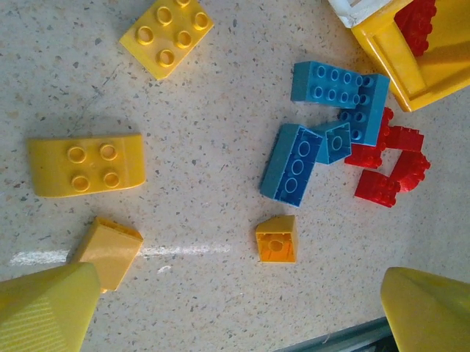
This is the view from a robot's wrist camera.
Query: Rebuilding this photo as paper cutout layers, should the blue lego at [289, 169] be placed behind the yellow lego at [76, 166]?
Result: yes
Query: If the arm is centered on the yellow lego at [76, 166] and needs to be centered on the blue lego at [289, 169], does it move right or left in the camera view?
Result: right
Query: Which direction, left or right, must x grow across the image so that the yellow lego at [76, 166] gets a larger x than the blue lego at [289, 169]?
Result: left
